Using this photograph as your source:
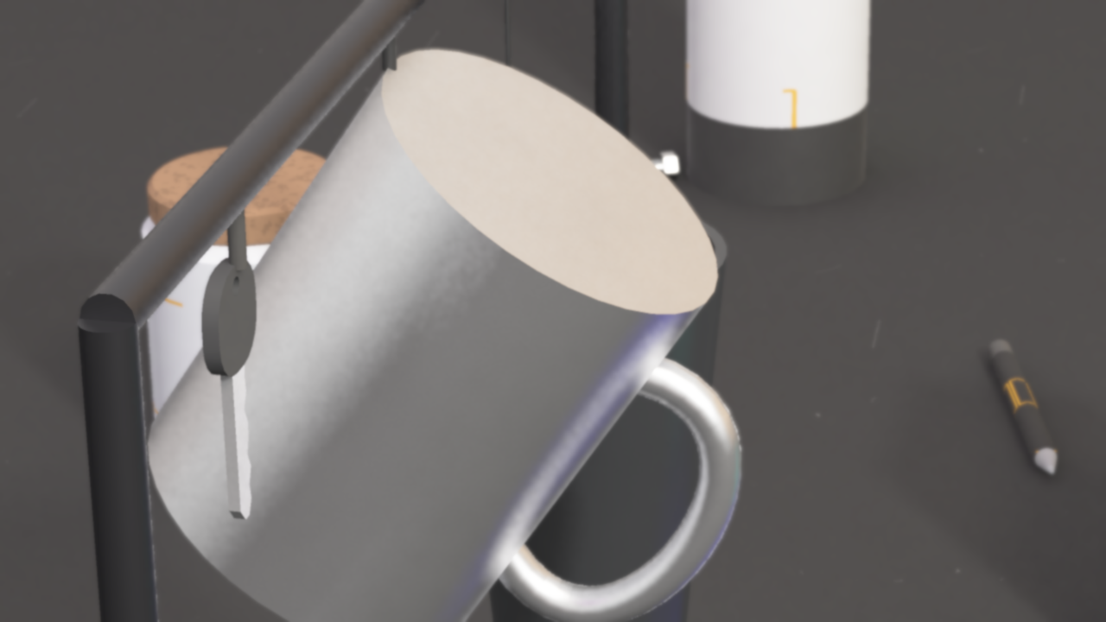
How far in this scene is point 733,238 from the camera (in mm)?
1537

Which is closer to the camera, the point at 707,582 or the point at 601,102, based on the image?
the point at 601,102

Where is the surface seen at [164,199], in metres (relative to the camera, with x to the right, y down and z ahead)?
(-0.148, -0.042, 1.242)

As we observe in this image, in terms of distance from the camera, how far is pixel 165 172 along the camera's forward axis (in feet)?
4.158

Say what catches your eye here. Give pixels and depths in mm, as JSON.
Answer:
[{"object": "mug", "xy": [452, 360], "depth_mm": 707}]

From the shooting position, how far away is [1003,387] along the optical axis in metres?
1.362

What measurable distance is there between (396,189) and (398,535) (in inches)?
3.19

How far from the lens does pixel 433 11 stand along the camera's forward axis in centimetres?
186.6

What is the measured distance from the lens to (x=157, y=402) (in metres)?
1.280

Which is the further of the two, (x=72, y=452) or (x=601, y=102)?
(x=72, y=452)

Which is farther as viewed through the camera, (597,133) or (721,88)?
(721,88)

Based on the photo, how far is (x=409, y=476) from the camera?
72.2 centimetres

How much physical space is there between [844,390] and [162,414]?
2.117 feet

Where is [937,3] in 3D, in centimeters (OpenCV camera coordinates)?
(22.0, -17.6, 186.6)

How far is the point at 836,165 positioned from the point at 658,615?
0.750 m

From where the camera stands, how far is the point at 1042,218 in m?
1.555

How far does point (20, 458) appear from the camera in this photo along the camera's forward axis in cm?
132.5

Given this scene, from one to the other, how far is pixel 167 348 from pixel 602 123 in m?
0.517
